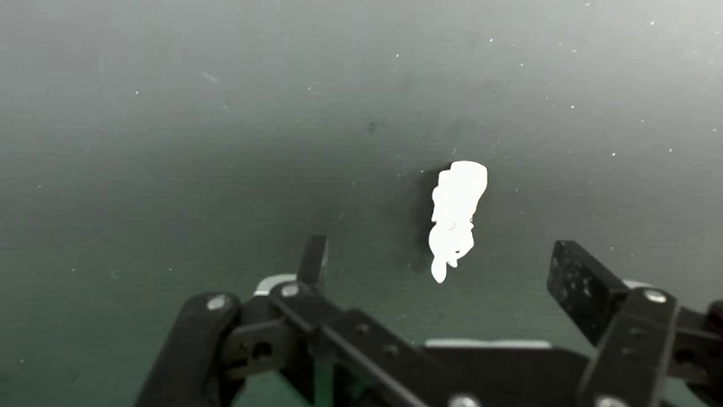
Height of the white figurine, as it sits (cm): 2.6
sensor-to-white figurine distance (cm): 31.1
